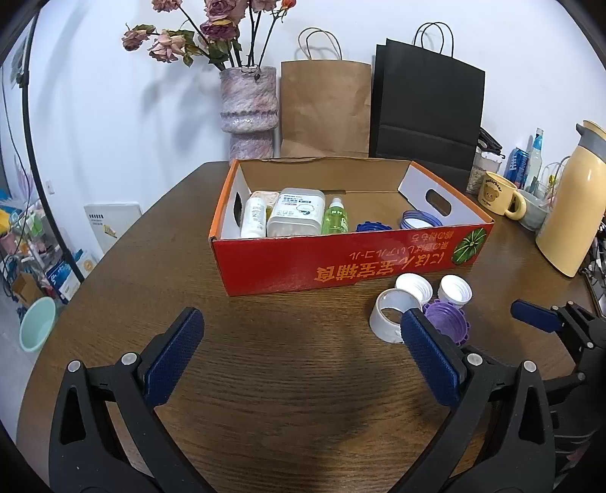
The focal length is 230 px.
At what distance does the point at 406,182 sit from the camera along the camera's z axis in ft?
1.34

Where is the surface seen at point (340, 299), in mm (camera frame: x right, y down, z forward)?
(37, 57, 220)

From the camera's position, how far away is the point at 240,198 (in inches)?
12.33

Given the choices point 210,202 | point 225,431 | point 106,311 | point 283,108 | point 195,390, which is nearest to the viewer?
point 225,431

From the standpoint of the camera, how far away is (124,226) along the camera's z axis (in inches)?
29.56

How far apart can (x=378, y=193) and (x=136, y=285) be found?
418 mm

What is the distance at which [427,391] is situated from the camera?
137mm

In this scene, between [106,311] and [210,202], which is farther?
[210,202]

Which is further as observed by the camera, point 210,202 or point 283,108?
point 283,108

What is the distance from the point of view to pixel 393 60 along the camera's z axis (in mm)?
335

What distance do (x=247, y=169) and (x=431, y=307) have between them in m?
0.33

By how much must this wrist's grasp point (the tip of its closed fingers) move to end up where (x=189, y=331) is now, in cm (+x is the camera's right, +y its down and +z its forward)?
(-4.9, 0.6, -4.1)

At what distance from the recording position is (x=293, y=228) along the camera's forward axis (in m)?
0.26

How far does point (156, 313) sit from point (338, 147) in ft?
1.51

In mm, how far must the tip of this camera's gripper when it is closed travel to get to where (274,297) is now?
96

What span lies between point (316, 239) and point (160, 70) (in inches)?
26.74

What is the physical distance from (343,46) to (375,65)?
98 millimetres

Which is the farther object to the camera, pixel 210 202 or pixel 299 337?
pixel 210 202

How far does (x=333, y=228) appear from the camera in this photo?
261 millimetres

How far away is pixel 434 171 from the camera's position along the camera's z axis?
1.478 ft

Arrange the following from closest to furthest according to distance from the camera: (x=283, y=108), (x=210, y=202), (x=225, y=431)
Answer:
(x=225, y=431) < (x=210, y=202) < (x=283, y=108)

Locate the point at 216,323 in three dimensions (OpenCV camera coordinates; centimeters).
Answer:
(-7.8, 7.5, 19.2)

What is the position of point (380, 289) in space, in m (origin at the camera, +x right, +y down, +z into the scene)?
(0.082, 0.051, 0.230)

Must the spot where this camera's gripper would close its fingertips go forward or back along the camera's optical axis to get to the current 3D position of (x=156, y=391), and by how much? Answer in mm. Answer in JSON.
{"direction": "back", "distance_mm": 76}

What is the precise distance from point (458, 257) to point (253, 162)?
0.33 metres

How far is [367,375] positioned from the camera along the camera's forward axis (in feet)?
0.51

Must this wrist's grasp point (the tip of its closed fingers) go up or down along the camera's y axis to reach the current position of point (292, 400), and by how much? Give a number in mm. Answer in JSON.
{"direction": "down", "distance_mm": 81}
